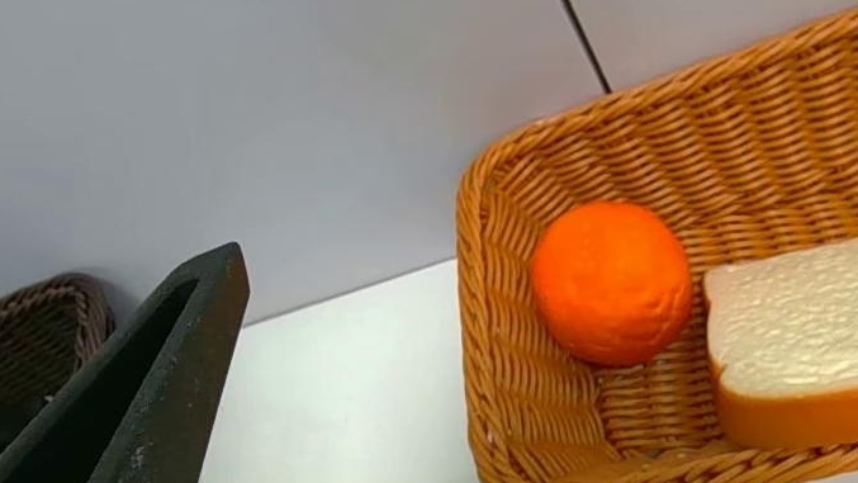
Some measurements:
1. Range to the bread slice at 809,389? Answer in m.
roughly 0.279 metres
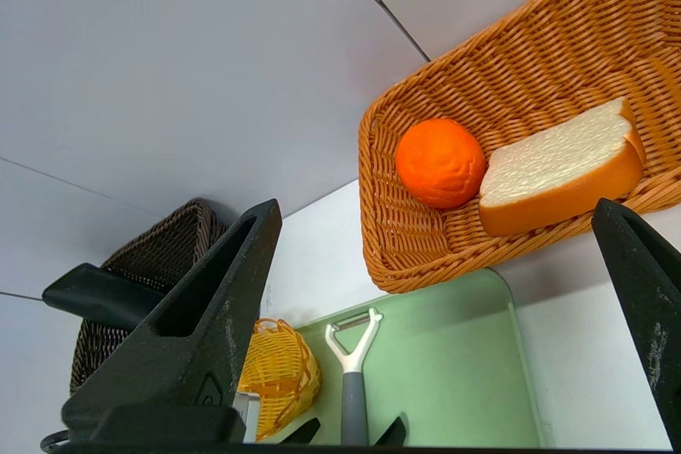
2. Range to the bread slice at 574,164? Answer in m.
roughly 0.239 metres
